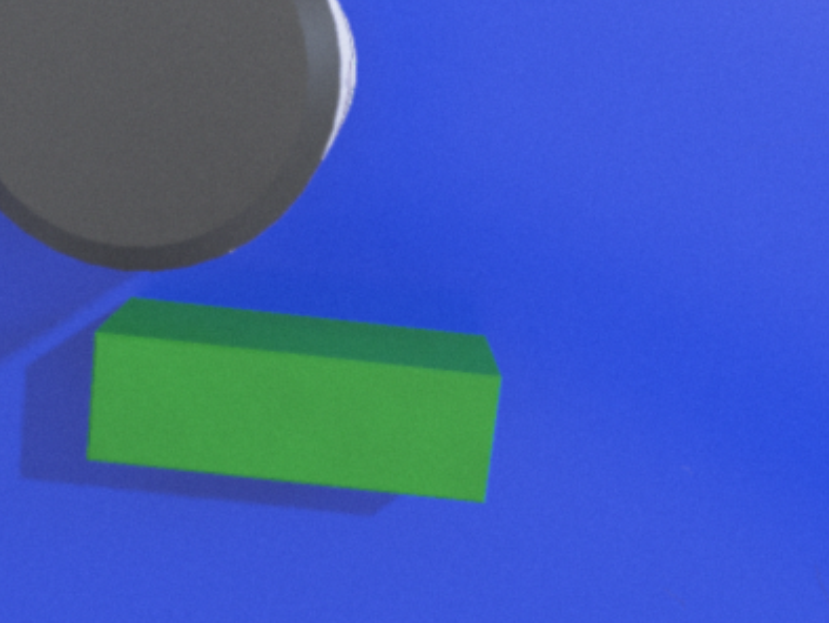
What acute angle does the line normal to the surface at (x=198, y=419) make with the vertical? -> 0°
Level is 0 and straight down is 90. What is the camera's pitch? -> 79°
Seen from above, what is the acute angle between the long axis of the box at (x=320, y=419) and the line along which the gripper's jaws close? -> 6°
